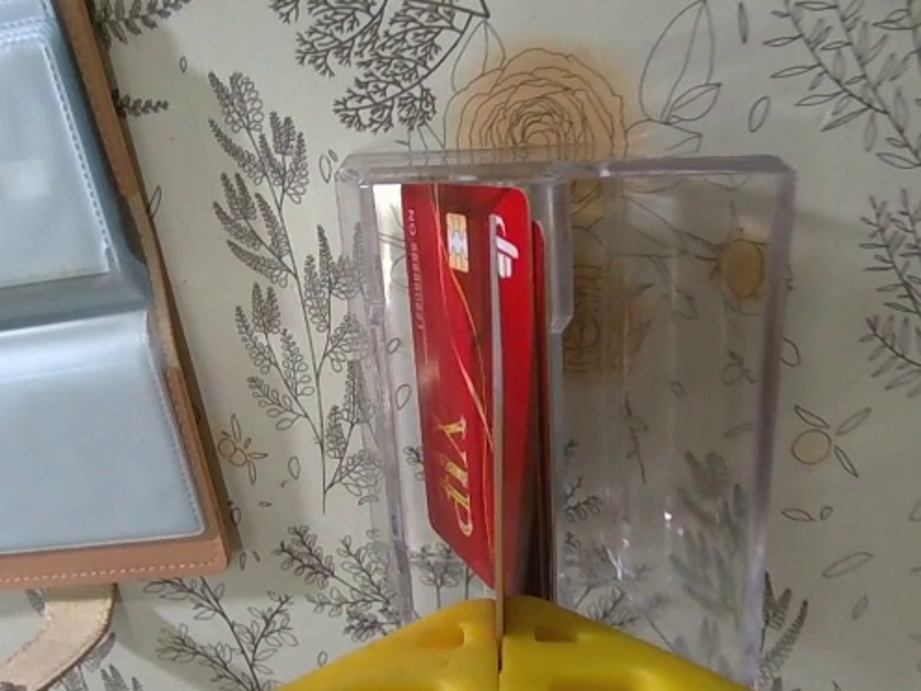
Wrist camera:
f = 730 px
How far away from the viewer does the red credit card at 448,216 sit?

141 millimetres

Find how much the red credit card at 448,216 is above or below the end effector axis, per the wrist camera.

up: 37 millimetres

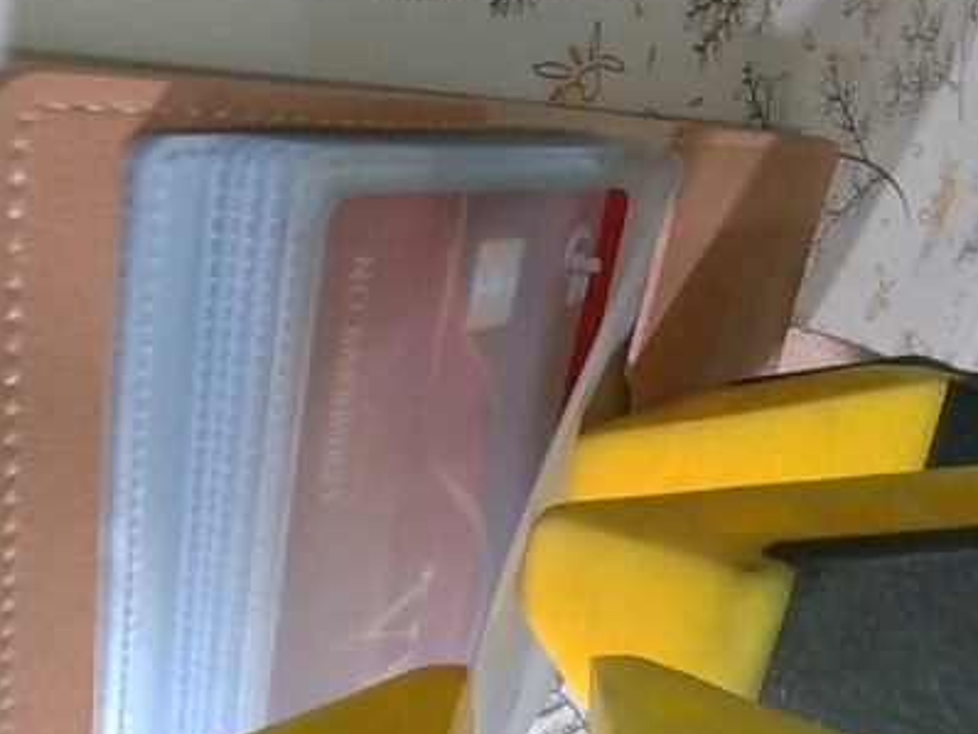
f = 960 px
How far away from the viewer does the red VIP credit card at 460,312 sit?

116 millimetres

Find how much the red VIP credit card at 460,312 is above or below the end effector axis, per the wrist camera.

up: 26 millimetres

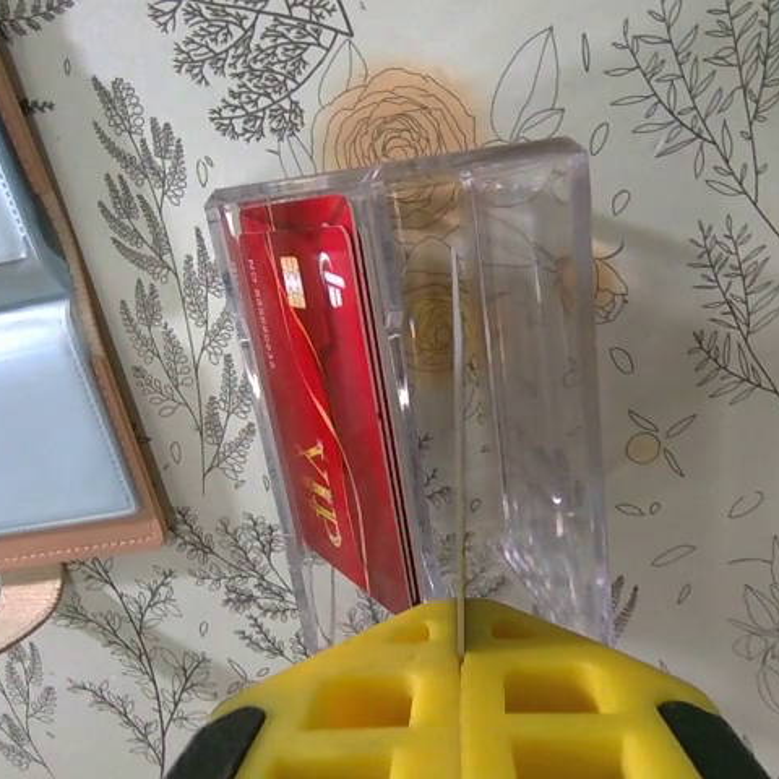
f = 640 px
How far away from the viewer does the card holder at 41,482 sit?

176 millimetres

